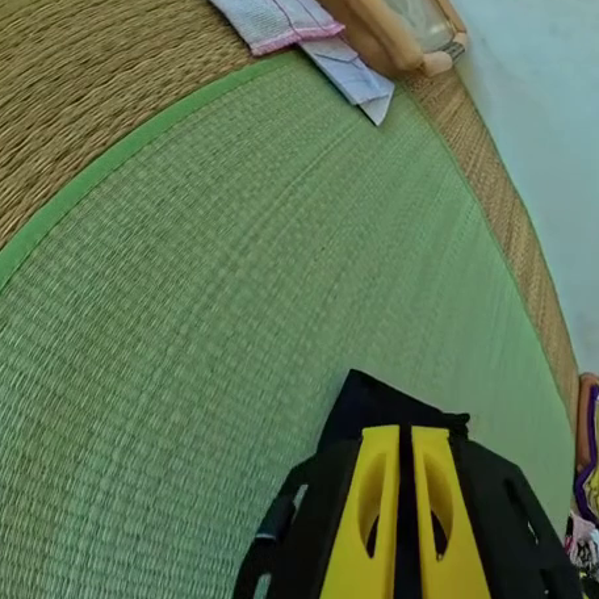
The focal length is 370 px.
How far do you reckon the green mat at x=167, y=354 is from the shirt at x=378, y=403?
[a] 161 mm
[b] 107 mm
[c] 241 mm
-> [c] 241 mm
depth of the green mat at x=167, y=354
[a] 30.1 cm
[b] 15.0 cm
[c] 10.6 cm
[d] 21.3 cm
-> [a] 30.1 cm
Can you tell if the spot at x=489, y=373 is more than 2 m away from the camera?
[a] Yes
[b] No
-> [b] No
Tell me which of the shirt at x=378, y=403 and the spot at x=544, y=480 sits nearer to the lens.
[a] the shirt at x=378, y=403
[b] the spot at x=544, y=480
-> [a] the shirt at x=378, y=403
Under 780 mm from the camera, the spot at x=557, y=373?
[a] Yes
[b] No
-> [b] No
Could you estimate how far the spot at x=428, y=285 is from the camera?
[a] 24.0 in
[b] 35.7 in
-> [a] 24.0 in
